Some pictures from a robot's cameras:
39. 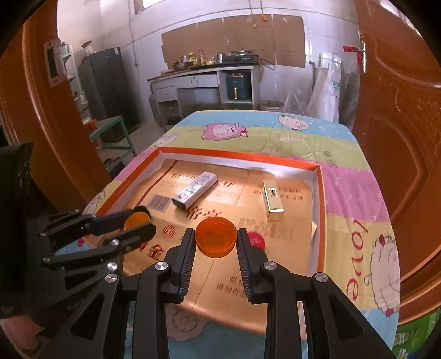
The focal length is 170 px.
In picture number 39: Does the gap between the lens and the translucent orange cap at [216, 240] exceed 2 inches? Yes.
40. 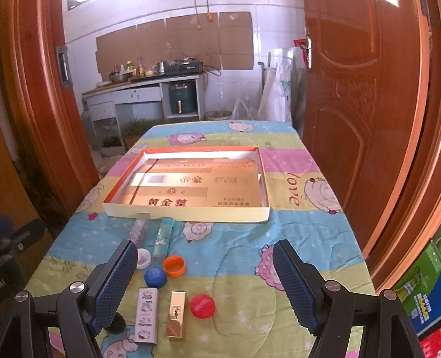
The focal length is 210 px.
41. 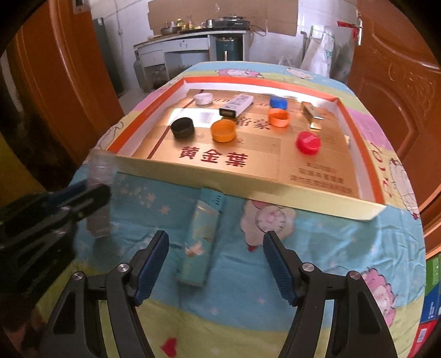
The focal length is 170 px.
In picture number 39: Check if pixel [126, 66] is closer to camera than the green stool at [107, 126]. No.
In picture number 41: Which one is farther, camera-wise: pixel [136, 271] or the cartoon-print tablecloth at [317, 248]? The cartoon-print tablecloth at [317, 248].
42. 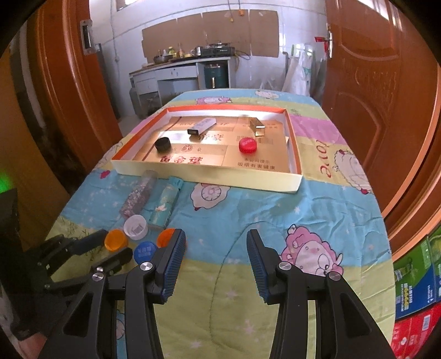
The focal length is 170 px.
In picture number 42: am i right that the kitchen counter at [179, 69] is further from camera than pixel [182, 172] Yes.
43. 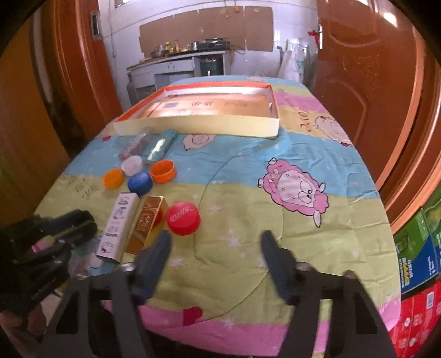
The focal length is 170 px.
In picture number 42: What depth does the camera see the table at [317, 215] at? 7.1 inches.
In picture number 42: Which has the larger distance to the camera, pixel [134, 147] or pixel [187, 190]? Pixel [134, 147].
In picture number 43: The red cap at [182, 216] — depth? 5.6 inches.
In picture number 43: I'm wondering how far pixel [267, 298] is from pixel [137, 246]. 4.3 inches.
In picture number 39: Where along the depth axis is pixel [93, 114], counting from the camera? 71.0 inches.
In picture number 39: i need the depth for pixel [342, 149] 12.0 inches.
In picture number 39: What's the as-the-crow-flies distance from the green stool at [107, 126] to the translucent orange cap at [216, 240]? 60.5 inches.
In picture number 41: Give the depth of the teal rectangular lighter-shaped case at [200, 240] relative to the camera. 4.9 inches.
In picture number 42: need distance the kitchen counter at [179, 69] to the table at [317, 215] 72.0 inches.
